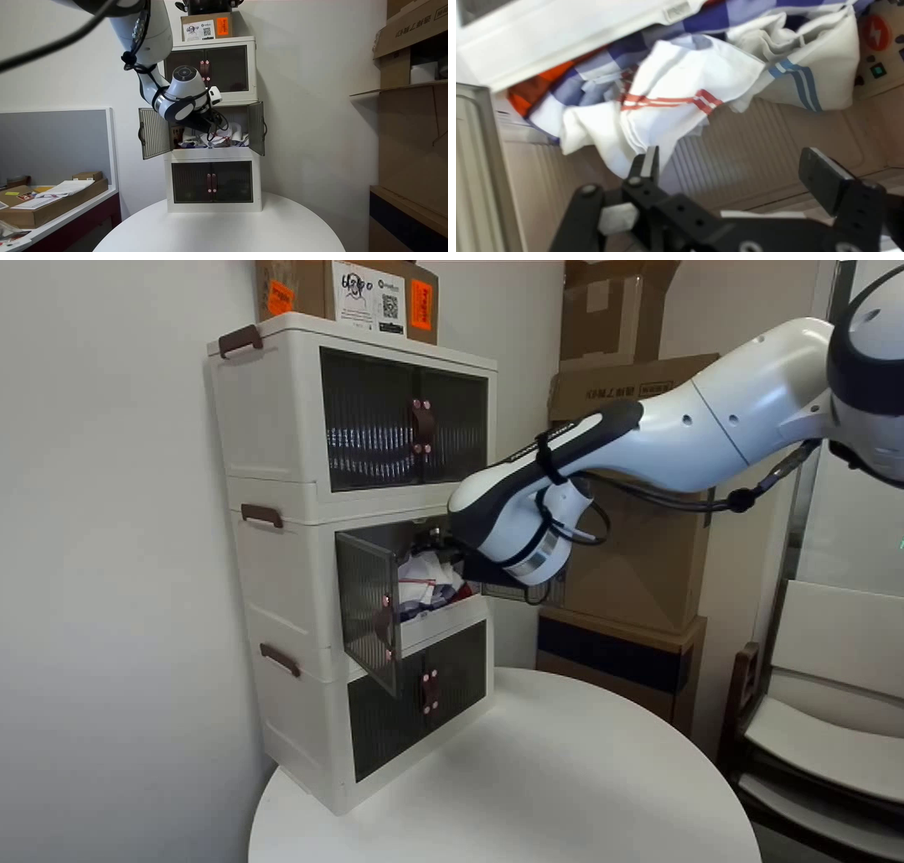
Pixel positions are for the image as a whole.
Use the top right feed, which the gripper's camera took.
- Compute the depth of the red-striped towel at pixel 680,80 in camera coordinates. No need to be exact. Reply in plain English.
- The red-striped towel at pixel 680,80 sits 0.30 meters from the camera.
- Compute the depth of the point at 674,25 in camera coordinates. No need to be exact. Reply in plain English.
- The point at 674,25 sits 0.26 meters from the camera.
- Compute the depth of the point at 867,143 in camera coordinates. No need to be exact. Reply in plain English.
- The point at 867,143 sits 0.43 meters from the camera.
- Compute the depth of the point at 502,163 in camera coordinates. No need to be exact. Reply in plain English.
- The point at 502,163 sits 0.21 meters from the camera.
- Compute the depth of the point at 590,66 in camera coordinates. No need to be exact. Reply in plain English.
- The point at 590,66 sits 0.28 meters from the camera.
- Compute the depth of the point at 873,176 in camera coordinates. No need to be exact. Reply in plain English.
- The point at 873,176 sits 0.42 meters from the camera.
